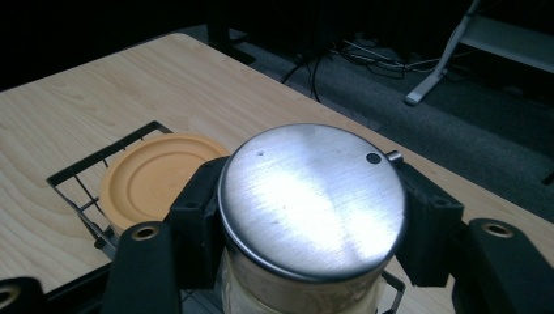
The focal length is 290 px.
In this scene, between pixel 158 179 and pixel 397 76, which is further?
pixel 397 76

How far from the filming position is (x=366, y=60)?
1.842 meters

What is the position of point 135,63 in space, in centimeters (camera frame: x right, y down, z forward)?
(-24.7, -16.3, 49.3)

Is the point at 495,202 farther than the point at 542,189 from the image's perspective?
No

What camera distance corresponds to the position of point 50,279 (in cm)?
24.8

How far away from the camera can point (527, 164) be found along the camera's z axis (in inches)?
51.97

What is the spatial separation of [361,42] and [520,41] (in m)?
0.887

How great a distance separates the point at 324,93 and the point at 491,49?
2.958ft

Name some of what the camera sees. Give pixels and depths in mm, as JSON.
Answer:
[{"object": "silver metal lid", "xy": [307, 190], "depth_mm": 68}]

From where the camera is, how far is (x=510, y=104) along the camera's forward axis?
1651mm

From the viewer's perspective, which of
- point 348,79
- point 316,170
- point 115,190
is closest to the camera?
point 316,170

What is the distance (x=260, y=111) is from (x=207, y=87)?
0.346ft

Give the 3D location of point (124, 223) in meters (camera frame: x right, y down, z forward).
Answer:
(-0.080, 0.035, 0.148)

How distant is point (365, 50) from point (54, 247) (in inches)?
78.75

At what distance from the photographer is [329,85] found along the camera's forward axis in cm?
162.9

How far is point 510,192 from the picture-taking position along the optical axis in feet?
3.922

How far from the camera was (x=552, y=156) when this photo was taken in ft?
4.495

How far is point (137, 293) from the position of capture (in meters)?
0.048
